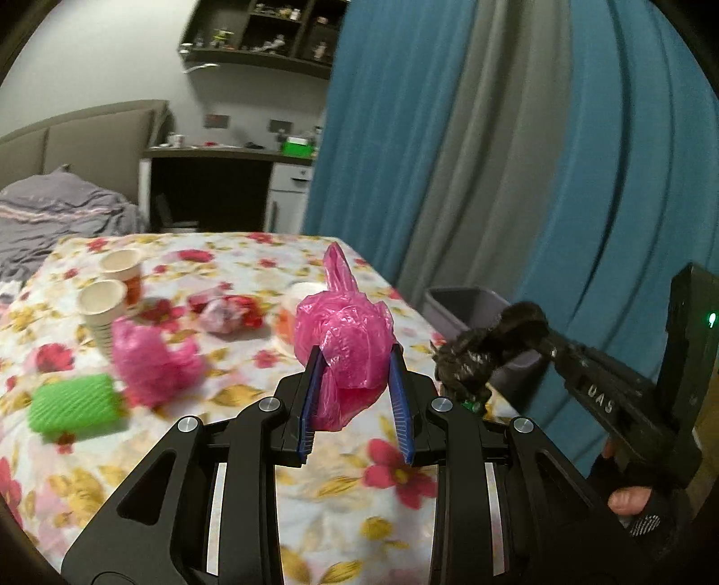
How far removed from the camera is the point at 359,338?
0.11m

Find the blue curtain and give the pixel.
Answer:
(629, 180)

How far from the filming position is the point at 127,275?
258 mm

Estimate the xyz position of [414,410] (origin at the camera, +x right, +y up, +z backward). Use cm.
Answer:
(1.7, -3.7, -7.4)

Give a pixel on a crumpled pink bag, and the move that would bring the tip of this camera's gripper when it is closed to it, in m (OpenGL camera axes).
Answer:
(343, 342), offset (-0.005, 0.013, 0.024)

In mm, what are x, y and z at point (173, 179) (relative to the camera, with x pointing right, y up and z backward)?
(-1073, 628, -1253)

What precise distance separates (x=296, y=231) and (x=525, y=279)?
1.24m

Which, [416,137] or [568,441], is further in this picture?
[416,137]

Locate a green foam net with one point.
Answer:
(74, 405)

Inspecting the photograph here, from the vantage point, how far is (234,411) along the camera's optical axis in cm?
23.3

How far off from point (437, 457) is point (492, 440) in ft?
0.06

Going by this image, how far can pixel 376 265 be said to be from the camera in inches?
33.18

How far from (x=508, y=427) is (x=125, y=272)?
39.0cm

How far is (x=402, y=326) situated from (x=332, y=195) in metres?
0.88

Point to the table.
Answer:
(341,504)

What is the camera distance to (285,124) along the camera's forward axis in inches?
64.62

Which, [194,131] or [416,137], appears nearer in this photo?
[416,137]

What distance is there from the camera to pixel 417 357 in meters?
0.38

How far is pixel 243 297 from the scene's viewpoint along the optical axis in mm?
336

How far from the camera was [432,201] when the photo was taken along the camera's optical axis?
64.3 centimetres

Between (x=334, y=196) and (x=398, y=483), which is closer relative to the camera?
(x=398, y=483)
